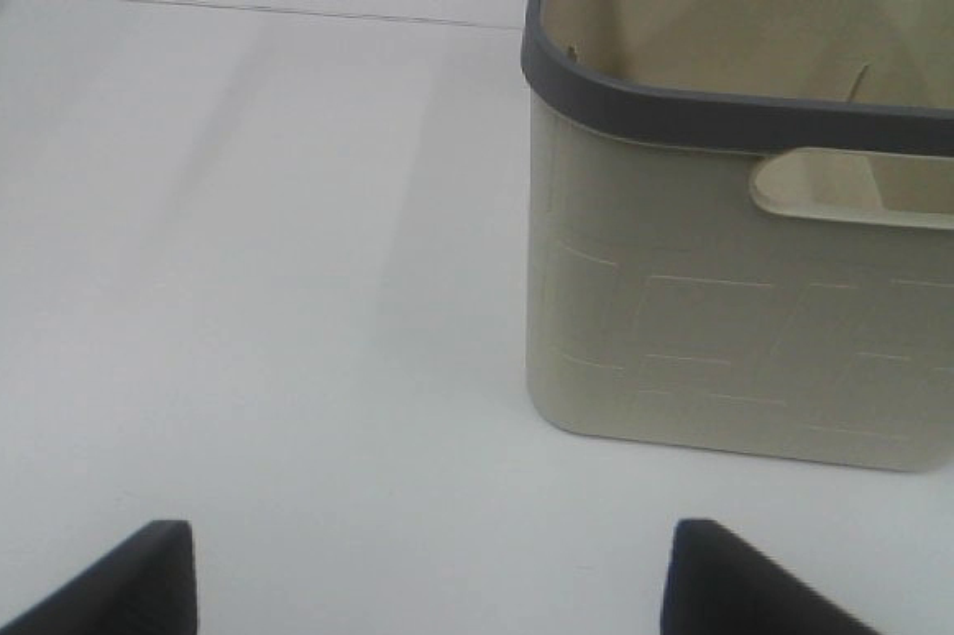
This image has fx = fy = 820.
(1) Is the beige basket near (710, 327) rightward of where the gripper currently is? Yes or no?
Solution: Yes.
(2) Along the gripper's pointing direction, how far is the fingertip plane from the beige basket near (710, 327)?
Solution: 221 mm.
